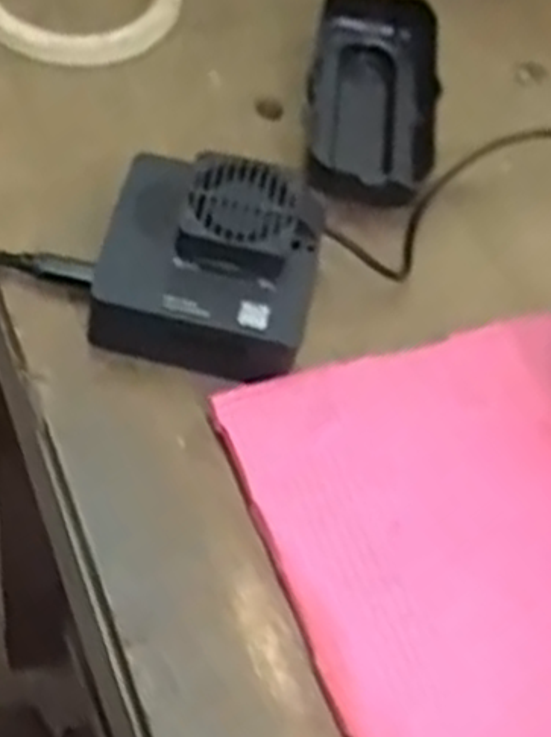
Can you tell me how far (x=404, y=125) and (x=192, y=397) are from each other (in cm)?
16.3

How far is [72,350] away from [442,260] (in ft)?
0.522

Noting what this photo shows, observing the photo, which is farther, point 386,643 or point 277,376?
point 277,376

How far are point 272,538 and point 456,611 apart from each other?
0.066 meters

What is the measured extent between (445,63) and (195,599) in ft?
0.855

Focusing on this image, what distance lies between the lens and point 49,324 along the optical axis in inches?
15.83

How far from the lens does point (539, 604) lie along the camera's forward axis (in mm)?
375

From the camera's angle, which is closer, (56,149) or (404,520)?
(404,520)

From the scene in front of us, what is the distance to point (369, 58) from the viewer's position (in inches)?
19.88

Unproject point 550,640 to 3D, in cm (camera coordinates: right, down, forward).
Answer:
(9.0, 9.0, 36.9)

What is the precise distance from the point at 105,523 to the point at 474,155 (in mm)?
220

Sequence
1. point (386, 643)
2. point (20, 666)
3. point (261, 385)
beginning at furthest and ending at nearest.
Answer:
point (20, 666) > point (261, 385) > point (386, 643)

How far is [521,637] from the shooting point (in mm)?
368

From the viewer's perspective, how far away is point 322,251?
16.55 inches

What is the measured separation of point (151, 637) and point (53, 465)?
73mm

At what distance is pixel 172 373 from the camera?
1.337ft

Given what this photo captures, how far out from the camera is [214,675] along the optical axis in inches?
13.82

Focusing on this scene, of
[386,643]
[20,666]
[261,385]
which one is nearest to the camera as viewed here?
[386,643]

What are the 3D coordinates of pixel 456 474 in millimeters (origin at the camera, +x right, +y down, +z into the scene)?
(64, 38, 395)

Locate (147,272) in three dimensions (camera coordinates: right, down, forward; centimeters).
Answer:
(-4.6, -3.4, 38.8)

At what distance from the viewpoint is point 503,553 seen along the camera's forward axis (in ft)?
1.260

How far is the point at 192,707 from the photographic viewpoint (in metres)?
0.346

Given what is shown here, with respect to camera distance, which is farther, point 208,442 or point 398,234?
point 398,234
